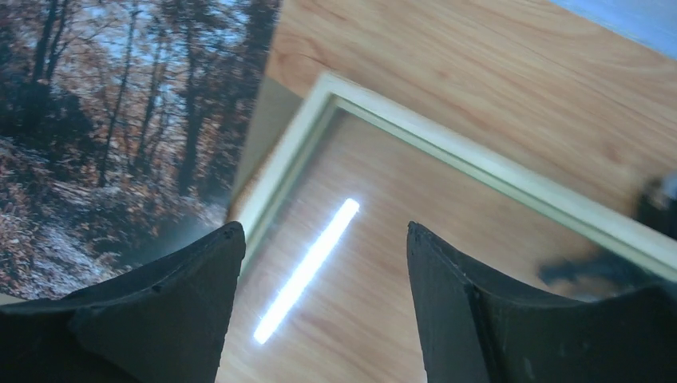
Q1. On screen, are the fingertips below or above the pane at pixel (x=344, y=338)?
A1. In the image, the fingertips are above the pane at pixel (x=344, y=338).

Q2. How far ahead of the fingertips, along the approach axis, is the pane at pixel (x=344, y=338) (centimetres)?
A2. About 0.6 centimetres, forward only.

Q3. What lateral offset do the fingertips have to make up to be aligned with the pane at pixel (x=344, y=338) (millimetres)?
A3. Approximately 14 millimetres to the right.

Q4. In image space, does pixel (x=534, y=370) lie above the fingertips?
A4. No.

